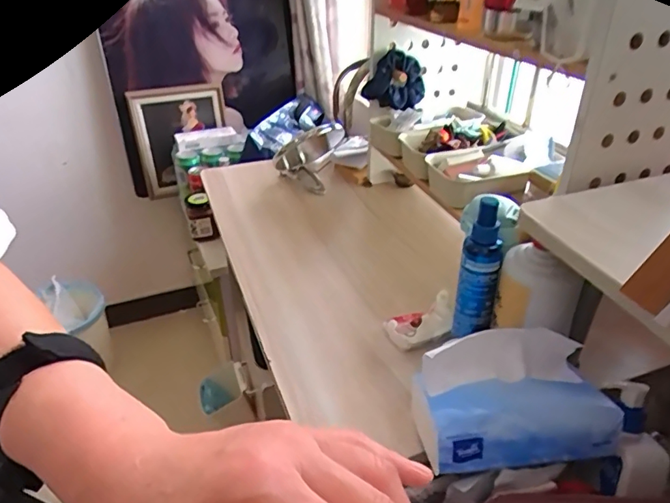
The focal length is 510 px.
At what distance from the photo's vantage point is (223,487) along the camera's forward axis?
0.589 feet

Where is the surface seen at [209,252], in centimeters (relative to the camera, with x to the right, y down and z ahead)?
(-31.8, 0.2, 128.3)

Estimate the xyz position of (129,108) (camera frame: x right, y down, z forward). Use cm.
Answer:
(-59.9, -41.7, 147.4)

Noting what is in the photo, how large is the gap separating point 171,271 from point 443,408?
1390mm

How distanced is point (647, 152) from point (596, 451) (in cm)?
36.8

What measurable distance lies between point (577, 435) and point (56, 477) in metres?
0.411

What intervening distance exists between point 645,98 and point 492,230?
22.9 centimetres

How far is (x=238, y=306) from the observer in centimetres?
123.2

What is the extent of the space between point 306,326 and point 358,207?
0.375m

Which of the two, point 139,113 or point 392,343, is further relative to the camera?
point 139,113

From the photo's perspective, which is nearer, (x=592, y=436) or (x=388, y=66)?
(x=592, y=436)

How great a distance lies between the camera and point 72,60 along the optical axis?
1.415m

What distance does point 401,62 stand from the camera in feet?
3.061

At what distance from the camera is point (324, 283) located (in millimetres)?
757

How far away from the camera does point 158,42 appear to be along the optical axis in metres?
1.455

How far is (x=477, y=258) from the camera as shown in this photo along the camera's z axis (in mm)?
541

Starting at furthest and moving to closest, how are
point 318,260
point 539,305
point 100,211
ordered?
1. point 100,211
2. point 318,260
3. point 539,305

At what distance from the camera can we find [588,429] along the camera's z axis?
0.449 meters

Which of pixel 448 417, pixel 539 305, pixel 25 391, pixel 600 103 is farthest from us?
pixel 600 103

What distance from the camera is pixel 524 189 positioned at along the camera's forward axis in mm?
766

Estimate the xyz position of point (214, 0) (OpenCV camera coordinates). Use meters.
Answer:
(-0.347, -0.724, 1.458)

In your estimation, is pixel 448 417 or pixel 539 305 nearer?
pixel 448 417

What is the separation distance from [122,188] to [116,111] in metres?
0.235
